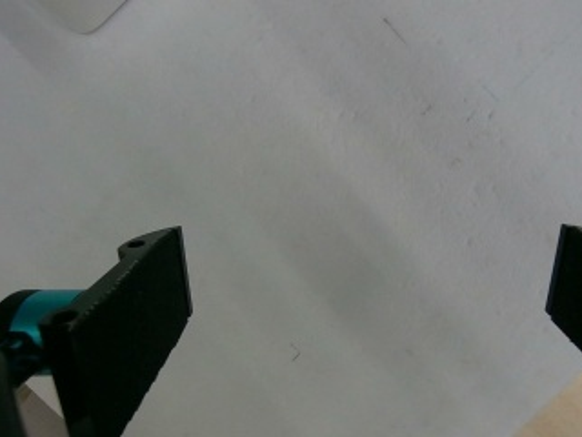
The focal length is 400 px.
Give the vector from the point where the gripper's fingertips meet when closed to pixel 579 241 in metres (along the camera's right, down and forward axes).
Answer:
(0.046, -0.001, -0.028)

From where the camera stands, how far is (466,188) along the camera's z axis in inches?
7.00

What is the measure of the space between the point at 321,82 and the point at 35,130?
0.132 meters

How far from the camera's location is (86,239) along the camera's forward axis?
0.190 m

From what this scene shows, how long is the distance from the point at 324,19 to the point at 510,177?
0.370 feet

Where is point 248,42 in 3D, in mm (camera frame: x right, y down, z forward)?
(-19, -80, 182)

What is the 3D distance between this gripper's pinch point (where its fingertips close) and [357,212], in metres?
0.072

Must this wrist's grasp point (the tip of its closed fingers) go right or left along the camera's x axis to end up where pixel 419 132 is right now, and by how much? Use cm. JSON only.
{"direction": "right", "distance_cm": 4.1}

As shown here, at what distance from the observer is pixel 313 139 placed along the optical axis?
0.182m

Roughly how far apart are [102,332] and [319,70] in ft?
0.488

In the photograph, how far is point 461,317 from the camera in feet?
0.591

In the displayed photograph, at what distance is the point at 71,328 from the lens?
0.199ft

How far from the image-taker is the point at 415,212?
0.590 ft

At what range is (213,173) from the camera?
0.185 m

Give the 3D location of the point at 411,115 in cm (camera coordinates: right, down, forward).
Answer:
(5.6, -4.8, 17.8)

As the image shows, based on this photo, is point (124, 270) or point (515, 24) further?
point (515, 24)

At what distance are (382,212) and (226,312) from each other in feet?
0.283

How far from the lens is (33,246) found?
192 mm

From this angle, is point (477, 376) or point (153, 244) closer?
point (153, 244)

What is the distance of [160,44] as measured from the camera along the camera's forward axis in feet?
0.606

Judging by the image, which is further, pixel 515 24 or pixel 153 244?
pixel 515 24

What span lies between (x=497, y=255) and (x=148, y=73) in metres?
0.182

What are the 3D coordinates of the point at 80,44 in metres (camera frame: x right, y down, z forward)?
(-0.095, -0.079, 0.187)

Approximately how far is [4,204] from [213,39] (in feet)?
0.402

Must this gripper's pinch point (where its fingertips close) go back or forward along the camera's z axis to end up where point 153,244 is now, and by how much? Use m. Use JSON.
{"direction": "back", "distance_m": 0.022}
